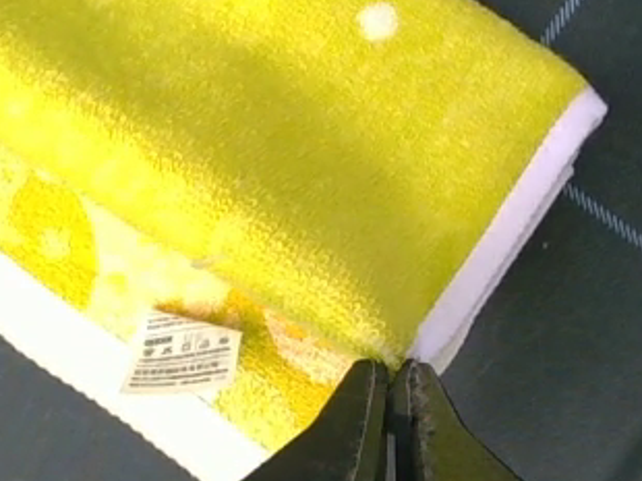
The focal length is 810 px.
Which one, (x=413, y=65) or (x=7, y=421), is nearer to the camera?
(x=413, y=65)

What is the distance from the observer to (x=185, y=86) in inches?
7.80

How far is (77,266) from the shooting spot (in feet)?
0.79

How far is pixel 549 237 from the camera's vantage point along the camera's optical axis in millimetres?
208

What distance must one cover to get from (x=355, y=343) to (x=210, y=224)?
44 millimetres

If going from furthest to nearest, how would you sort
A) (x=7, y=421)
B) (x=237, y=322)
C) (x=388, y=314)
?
1. (x=7, y=421)
2. (x=237, y=322)
3. (x=388, y=314)

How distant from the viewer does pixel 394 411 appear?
0.12 meters

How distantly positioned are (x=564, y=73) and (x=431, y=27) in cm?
3.3

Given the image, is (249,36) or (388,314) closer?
(388,314)

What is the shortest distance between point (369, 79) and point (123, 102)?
2.30 inches

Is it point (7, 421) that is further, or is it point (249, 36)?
point (7, 421)

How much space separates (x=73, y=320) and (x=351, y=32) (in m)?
0.12

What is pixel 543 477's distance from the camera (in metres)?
0.21

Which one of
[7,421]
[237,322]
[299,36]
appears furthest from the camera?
[7,421]

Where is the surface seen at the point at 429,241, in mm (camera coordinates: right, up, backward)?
(24, 0, -180)

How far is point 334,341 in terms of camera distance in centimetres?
18.0

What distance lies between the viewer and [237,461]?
9.11 inches

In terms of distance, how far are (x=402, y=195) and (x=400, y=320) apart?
0.03 m

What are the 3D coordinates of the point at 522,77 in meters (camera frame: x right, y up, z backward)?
(0.047, 0.038, -0.187)

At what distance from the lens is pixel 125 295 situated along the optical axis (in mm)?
237

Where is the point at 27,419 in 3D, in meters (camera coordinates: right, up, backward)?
(-0.091, -0.056, -0.259)

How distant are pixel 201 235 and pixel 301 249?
0.03 m

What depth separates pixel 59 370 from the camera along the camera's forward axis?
245 millimetres
